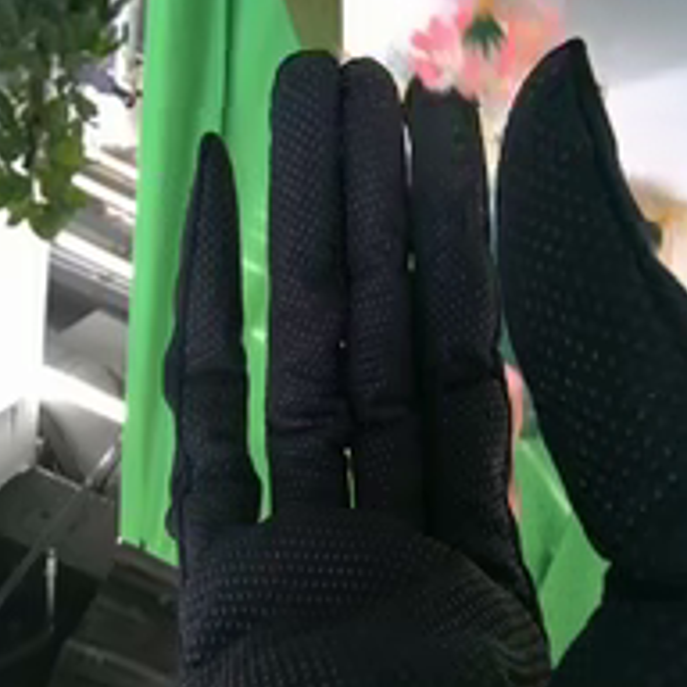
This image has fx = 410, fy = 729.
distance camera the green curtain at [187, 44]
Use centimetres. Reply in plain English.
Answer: From the lens, the green curtain at [187, 44] is about 109.5 cm away.
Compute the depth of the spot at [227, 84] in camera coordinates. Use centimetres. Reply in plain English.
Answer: From the lens, the spot at [227, 84] is about 114.1 cm away.
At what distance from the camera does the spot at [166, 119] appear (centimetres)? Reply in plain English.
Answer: In camera coordinates, the spot at [166, 119] has a depth of 113.5 cm.
